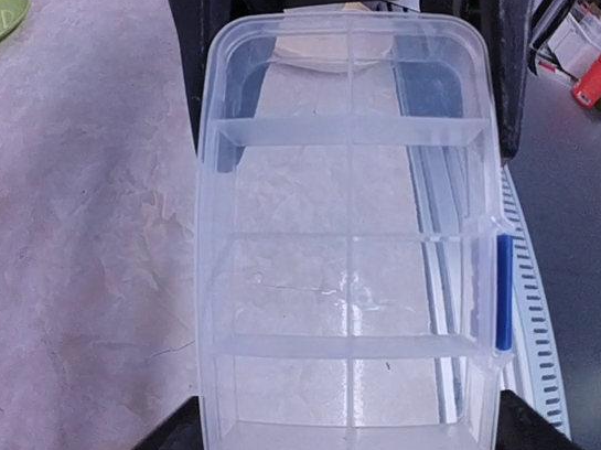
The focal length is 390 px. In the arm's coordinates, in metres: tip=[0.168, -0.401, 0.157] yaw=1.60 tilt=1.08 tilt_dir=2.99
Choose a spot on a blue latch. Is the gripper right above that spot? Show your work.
Blue latch: pixel (503, 291)
Where the gripper would land: (275, 437)
Gap right in the picture ≈ 0.020 m
Gap up in the picture ≈ 0.019 m
Picture right, in the arm's axes = (cos(yaw), sin(yaw)) = (cos(1.60), sin(1.60)) = (-0.029, 1.000)
Picture up, in the arm's axes = (-sin(yaw), cos(yaw)) = (-1.000, -0.029)
Move = gap right · picture right + gap up · picture up = 0.020 · (-0.029, 1.000) + 0.019 · (-1.000, -0.029) = (-0.020, 0.019) m
New position = tip + move = (0.168, -0.401) + (-0.020, 0.019) = (0.148, -0.382) m
Length of the move = √((-0.020)² + 0.019²) = 0.028 m
Lined up (within 0.02 m)? 0.028 ≥ 0.02, so no
